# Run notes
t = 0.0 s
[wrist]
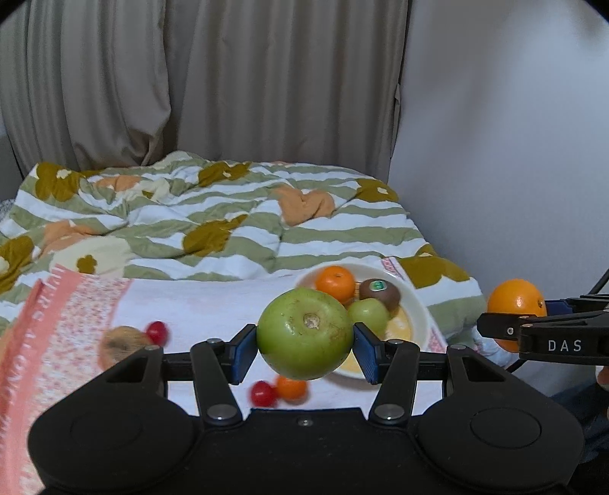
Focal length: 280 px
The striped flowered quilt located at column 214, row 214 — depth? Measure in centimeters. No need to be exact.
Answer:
89 centimeters.
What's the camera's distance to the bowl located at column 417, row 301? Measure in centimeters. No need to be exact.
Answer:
39 centimeters.
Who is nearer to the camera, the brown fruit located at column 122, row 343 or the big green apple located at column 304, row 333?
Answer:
The big green apple.
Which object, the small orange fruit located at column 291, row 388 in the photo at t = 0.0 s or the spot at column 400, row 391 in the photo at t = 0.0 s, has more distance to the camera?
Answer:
The small orange fruit located at column 291, row 388 in the photo at t = 0.0 s.
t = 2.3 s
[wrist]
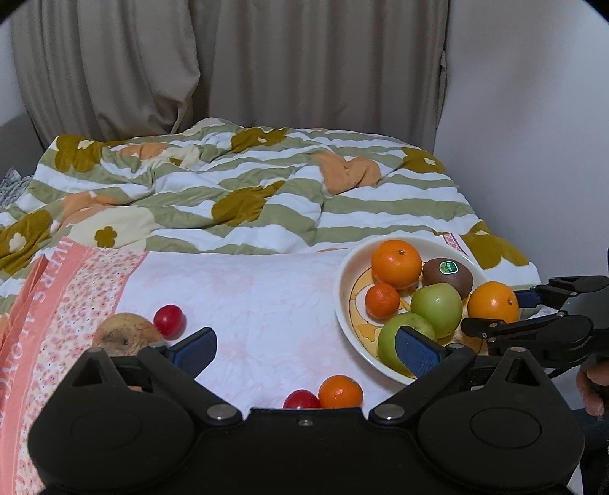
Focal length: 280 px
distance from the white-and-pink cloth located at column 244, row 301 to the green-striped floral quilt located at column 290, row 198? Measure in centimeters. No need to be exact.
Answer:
44 centimeters.
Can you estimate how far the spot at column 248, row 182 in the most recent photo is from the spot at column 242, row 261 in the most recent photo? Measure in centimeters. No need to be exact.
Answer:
52 centimeters.
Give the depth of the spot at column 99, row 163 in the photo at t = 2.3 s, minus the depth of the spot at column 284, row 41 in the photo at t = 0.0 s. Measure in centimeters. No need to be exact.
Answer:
-22 centimeters.
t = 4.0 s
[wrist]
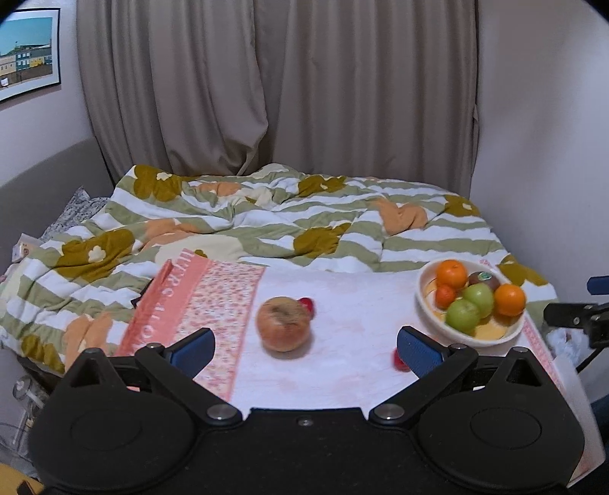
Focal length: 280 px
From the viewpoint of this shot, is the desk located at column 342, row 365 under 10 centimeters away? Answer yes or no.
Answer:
No.
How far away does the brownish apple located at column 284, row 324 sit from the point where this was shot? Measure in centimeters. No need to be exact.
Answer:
34 centimeters.
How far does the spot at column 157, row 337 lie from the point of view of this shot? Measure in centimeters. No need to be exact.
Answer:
38 centimeters.
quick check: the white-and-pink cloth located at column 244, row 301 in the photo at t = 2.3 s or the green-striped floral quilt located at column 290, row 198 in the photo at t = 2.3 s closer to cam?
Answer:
The white-and-pink cloth.
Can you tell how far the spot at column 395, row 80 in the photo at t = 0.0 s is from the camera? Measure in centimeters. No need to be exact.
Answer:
111 centimeters.
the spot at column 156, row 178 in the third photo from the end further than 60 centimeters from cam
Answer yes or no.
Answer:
Yes.
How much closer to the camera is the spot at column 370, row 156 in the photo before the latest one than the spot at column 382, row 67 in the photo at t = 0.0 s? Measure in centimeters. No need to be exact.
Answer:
20 centimeters.
